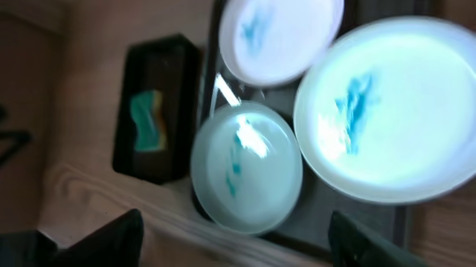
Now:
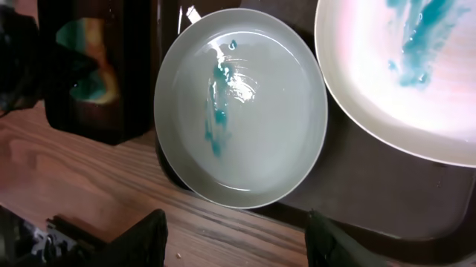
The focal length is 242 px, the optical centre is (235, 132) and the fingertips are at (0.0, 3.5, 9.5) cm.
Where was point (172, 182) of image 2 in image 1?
[199, 215]
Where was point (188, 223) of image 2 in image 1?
[208, 251]
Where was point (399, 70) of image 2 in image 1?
[344, 144]
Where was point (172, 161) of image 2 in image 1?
[201, 198]
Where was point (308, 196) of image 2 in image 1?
[294, 228]
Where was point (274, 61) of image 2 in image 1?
[271, 135]
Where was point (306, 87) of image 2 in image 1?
[291, 152]
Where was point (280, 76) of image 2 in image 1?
[275, 144]
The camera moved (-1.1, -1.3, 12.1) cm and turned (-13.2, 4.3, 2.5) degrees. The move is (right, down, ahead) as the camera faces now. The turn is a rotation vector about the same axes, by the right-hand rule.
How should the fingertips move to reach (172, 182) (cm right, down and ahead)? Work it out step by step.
In image 1: (199, 215)
Lens distortion: small
Without the rotation = (199, 215) rotated by (13.2, -4.3, -2.5) degrees = (185, 159)
Shift in y = 159 - 182 = -23 px
Pixels from centre = 159 - 132 = 27 px
Depth = (focal length * move down - pixels from centre * move ahead) / shift = (242 * (-1.3) - 27 * 12.1) / (-23) = (-314.6 - 326.7) / (-23) = -641.3 / (-23) = 27.9 cm
Right of the camera ~ -7.4 cm
Down from the camera ~ 5.7 cm
From the fingertips = (right, down, depth) - fingertips = (-7.4, 5.7, 27.9) - (0.0, 3.5, 9.5) = (-7.4, 2.2, 18.4) cm
Would the fingertips close on that exact spot? no
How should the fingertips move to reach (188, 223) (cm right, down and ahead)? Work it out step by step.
In image 1: (208, 251)
Lens distortion: small
Without the rotation = (208, 251) rotated by (13.2, -4.3, -2.5) degrees = (196, 190)
Shift in y = 190 - 223 = -33 px
Pixels from centre = 190 - 132 = 58 px
Depth = (focal length * move down - pixels from centre * move ahead) / shift = (242 * (-1.3) - 58 * 12.1) / (-33) = (-314.6 - 701.8) / (-33) = -1016.4 / (-33) = 30.8 cm
Right of the camera = (x - centre x) * depth / focal length = (188 - 235) * 30.8 / 242 = -6.0 cm
Down from the camera = (y - centre y) * depth / focal length = (223 - 132) * 30.8 / 242 = 11.6 cm
From the fingertips = (right, down, depth) - fingertips = (-6.0, 11.6, 30.8) - (0.0, 3.5, 9.5) = (-6.0, 8.1, 21.3) cm
Would the fingertips close on that exact spot? no
